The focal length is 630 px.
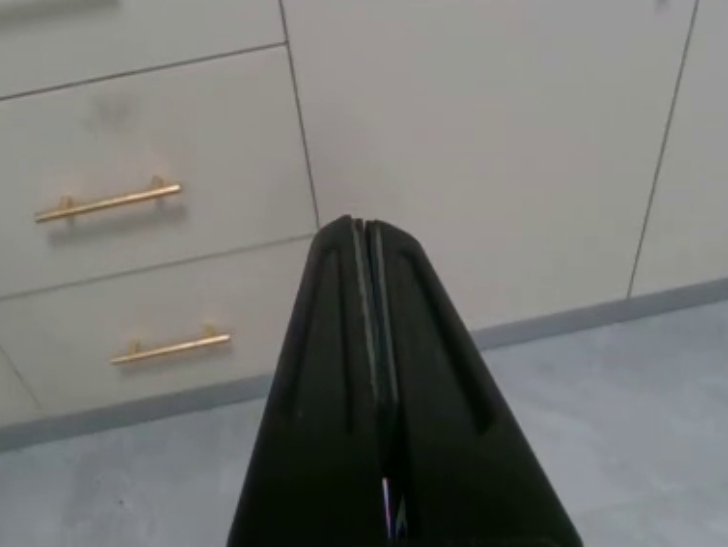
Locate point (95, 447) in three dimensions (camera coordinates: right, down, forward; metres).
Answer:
(-0.369, 0.239, 0.848)

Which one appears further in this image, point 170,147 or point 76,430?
point 76,430

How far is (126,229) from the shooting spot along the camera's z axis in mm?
617

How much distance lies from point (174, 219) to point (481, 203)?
0.319 m

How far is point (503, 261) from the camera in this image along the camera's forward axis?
2.434ft

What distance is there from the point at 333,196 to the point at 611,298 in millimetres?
399

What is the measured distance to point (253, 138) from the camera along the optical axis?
1.902 ft

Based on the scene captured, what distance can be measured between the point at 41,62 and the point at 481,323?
22.18 inches

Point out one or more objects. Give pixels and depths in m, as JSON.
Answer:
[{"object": "drawers", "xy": [70, 86], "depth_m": 0.519}]

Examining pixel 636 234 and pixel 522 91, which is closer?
pixel 522 91

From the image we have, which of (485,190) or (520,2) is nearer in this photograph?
(520,2)

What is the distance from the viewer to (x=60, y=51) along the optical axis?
1.634 ft

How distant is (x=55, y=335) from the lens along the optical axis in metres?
0.691

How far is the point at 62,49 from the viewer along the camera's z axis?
0.498m

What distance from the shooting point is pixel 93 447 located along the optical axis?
2.785 feet

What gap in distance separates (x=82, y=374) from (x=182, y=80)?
0.395 metres

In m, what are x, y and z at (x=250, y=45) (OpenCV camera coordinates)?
(-0.097, -0.192, 0.525)

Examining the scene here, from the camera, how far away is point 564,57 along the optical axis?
590mm
